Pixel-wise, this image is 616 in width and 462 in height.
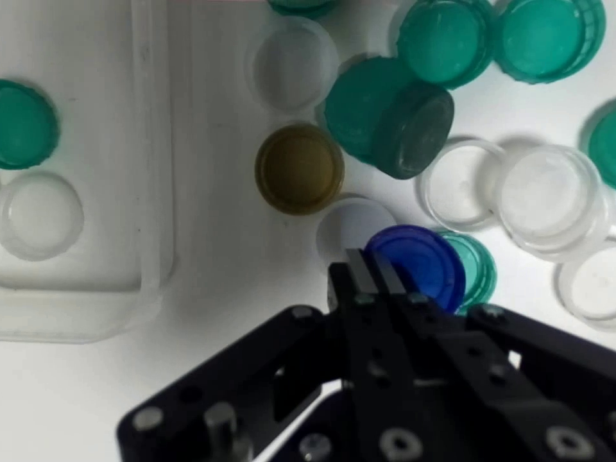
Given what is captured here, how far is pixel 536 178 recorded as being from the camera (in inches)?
7.90

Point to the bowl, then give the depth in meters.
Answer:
(151,141), 0.218 meters

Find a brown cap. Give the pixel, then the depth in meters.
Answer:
[299,169], 0.214 meters

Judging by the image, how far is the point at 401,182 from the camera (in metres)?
0.218

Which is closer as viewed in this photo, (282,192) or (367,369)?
(367,369)

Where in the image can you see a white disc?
[350,221]

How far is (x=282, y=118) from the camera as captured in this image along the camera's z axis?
0.215 metres

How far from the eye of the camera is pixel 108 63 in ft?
0.700

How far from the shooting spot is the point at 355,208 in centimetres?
21.8

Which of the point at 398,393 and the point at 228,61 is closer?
the point at 398,393

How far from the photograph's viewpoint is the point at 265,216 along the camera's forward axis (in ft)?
0.733

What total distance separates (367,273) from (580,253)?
0.120m

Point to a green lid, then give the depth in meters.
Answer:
(11, 123), 0.211 meters

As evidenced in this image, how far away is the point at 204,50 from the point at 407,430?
18.7 centimetres

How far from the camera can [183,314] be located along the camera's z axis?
0.233 metres

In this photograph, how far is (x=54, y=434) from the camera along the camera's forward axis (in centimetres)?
24.7

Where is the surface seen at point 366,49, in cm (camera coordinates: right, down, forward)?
(2.6, -8.0, 21.0)

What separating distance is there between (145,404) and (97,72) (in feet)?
0.577

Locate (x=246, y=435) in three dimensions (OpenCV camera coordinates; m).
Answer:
(-0.012, 0.041, 0.093)

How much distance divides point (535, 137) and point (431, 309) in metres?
0.125

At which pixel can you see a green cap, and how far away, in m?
(476, 269), 0.216 m

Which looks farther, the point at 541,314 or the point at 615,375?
the point at 541,314
